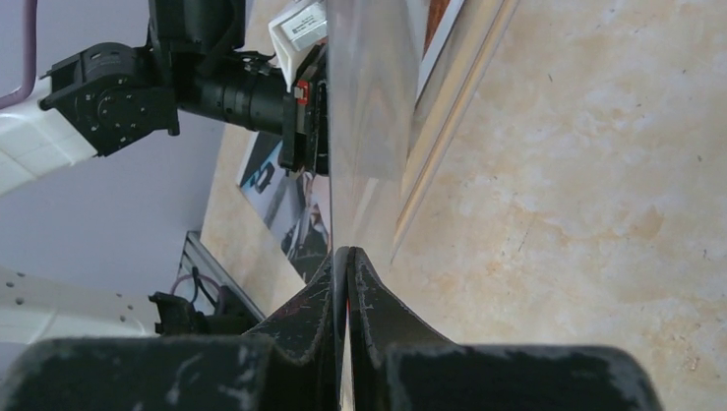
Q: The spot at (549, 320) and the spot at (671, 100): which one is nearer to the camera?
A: the spot at (671, 100)
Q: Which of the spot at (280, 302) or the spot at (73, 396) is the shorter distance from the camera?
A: the spot at (73, 396)
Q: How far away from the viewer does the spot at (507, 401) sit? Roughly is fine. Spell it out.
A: thirty-one millimetres
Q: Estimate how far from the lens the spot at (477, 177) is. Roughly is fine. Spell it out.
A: three hundred fifty-six millimetres
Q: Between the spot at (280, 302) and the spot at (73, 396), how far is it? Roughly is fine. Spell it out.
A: five hundred fifty-six millimetres
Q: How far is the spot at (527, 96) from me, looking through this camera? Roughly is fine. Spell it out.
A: three hundred twenty-nine millimetres
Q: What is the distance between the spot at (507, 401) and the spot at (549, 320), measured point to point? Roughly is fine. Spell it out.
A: three hundred four millimetres
